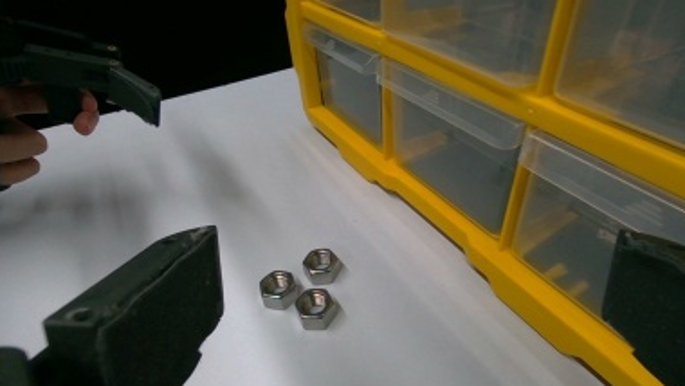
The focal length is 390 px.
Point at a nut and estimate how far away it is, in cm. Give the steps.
Pixel: (314, 309)
Edge pixels: (296, 309), (337, 309)
Apparent size = 337 - 296 = 41 px
Actual size ≈ 2.4 cm
Depth = focal length · actual size / apparent size = 390 · 2.4 / 41 = 22.8 cm
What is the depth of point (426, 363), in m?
0.206
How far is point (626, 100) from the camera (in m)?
0.141
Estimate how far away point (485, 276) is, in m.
0.247
